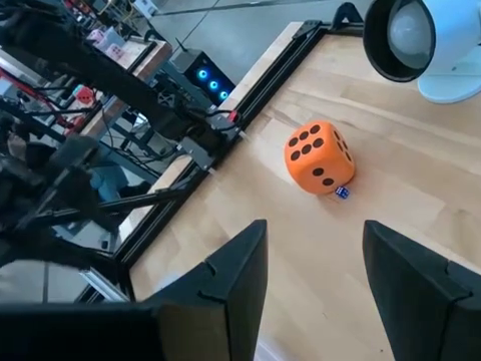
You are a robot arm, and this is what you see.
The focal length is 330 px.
The left/right displacement of the tiny blue die seen at (343, 193) relative to the tool tip is 0.068 m right.
